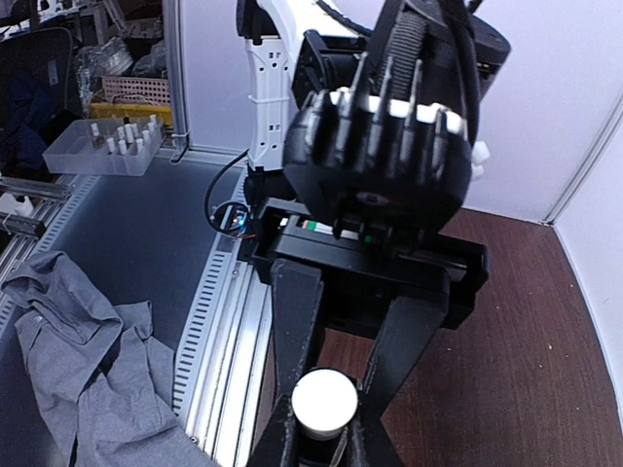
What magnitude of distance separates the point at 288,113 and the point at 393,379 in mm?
410

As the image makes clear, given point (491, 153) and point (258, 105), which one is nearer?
point (258, 105)

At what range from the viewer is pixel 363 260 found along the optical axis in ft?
0.39

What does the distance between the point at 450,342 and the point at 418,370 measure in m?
0.08

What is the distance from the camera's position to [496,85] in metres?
0.57

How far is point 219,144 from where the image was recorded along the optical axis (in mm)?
736

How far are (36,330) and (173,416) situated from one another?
24.1cm

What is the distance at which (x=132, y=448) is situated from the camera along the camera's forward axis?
0.941 feet

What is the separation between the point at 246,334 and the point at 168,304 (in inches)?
5.27

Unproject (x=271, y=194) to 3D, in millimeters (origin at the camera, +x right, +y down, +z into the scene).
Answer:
(-69, -57, 501)

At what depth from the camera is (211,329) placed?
45.8 cm

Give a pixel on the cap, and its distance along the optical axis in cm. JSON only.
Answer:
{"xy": [323, 399], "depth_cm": 7.1}

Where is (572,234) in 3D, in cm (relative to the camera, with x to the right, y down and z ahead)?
(69.0, 1.0, 70.2)

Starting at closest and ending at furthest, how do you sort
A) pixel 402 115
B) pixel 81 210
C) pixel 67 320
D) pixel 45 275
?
pixel 402 115
pixel 67 320
pixel 45 275
pixel 81 210

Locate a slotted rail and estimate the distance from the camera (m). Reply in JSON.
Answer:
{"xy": [220, 322], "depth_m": 0.468}

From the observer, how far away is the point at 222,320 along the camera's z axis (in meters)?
0.47

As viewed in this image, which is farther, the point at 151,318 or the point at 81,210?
the point at 81,210

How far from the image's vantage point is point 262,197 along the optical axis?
49.7 centimetres

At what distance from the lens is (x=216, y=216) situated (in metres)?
0.61
